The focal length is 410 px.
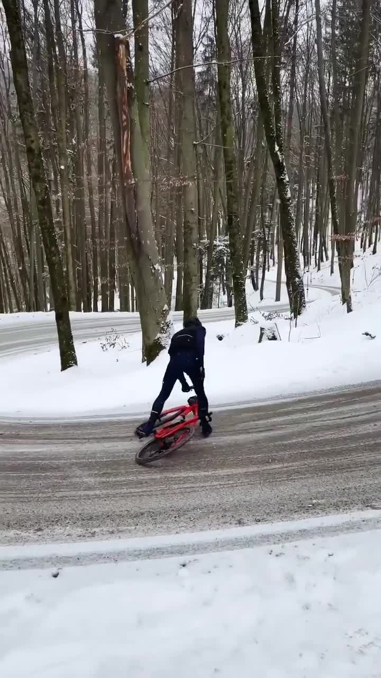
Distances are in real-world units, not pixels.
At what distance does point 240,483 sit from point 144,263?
6116 millimetres

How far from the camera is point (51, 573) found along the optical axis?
3209 mm

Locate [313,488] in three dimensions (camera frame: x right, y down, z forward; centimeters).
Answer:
(124, 150, 409)

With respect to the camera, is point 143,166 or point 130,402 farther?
point 143,166

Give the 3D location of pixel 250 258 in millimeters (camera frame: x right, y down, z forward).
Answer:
(5398, -7252, 36594)

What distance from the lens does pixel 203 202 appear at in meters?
30.5

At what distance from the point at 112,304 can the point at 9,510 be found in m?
24.9

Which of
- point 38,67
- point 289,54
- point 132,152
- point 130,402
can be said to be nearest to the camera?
point 130,402

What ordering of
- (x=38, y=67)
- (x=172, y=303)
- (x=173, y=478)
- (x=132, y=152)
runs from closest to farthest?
(x=173, y=478) < (x=132, y=152) < (x=38, y=67) < (x=172, y=303)

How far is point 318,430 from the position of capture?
542 cm

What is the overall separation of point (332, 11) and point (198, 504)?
65.2ft

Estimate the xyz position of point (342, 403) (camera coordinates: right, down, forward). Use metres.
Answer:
(2.32, 0.98, 6.22)

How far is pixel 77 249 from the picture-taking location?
26.3 metres

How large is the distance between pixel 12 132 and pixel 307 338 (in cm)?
2226

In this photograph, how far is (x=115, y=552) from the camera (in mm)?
3406

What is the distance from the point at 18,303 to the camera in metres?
30.8

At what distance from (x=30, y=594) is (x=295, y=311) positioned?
10.4 meters

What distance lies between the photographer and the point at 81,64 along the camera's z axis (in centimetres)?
2172

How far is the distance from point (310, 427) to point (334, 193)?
10.7 metres

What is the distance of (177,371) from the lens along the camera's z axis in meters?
5.49

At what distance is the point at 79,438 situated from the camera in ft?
19.5

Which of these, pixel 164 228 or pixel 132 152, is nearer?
pixel 132 152
